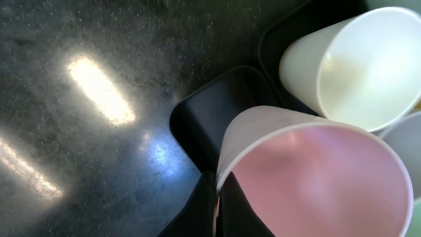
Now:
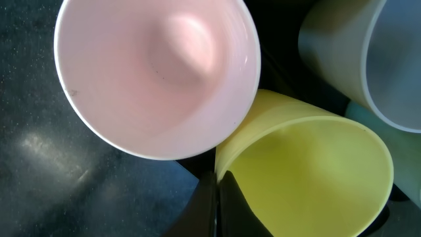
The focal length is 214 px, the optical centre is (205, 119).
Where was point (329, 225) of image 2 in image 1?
out of view
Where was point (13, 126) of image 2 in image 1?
[86, 150]
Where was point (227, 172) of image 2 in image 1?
on the gripper
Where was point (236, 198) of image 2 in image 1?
on the gripper
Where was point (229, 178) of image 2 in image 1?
on the gripper
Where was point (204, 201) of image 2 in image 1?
on the gripper
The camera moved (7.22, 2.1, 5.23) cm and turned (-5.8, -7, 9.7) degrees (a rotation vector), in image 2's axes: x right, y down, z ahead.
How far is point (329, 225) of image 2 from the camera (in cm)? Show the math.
Same point in image 1: out of view, so can't triangulate
Depth by eye: about 10.6 cm
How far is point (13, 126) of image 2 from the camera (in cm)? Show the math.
Same point in image 1: (86, 150)
Lens distortion: small
Corrected for the turn = (86, 150) rotated by (5.8, 7, -9.7) degrees = (124, 143)
Shift in x = 124 - 13 = 111 px
Pixels from centre = 124 - 205 = -81 px
Depth = (focal length * move right - pixels from centre * move ahead) / shift = (214 * 7.22 - (-81) * 5.23) / 111 = (1545.08 - (-423.63)) / 111 = 1968.71 / 111 = 17.7 cm
